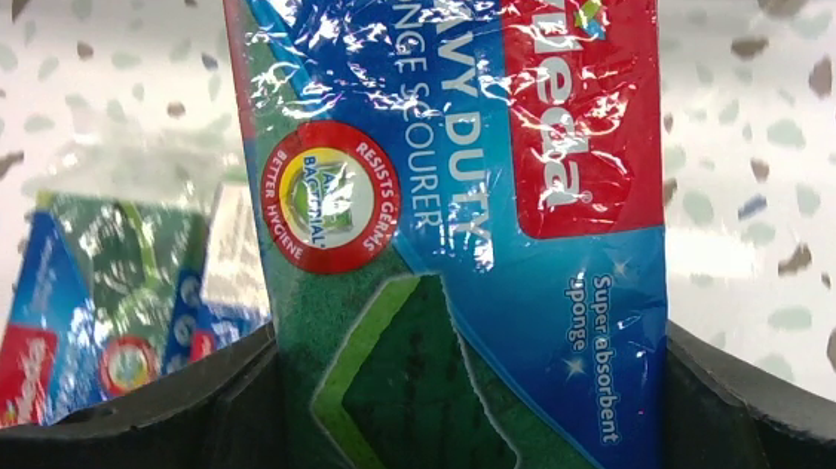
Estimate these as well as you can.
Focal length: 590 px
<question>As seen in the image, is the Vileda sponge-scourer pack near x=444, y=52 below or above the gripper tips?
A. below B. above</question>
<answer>B</answer>
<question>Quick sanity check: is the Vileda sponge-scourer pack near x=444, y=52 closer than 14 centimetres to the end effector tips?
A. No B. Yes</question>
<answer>B</answer>
